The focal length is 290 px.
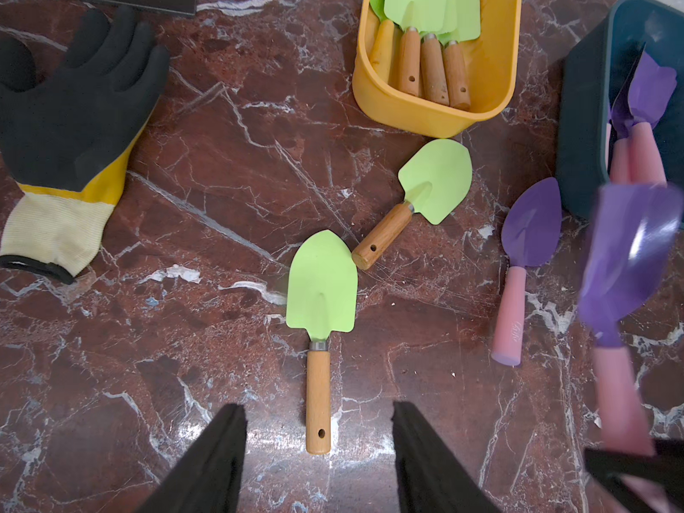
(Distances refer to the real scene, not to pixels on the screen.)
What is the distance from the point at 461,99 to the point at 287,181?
0.670ft

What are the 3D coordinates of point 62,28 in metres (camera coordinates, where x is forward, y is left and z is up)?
(0.259, 0.277, 0.212)

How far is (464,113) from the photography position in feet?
0.935

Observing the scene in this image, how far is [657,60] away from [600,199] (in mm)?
376

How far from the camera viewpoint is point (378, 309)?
31.1 cm

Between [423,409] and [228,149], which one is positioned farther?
[423,409]

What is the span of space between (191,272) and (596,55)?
1.640 feet

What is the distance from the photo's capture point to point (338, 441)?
0.287m

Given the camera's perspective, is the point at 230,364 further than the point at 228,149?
No

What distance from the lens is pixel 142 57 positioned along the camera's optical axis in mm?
251

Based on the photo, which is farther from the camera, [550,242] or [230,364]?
[550,242]

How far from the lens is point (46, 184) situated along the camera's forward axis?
0.232 metres

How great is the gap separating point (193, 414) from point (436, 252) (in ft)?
0.958

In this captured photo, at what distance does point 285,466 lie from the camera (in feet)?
0.893

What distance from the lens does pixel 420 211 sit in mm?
329

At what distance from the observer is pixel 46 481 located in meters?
0.222

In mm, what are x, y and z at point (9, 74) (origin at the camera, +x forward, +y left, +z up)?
(219, 283, 145)

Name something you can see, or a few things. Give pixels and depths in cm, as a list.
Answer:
- green shovel (321,284): 29.5 cm
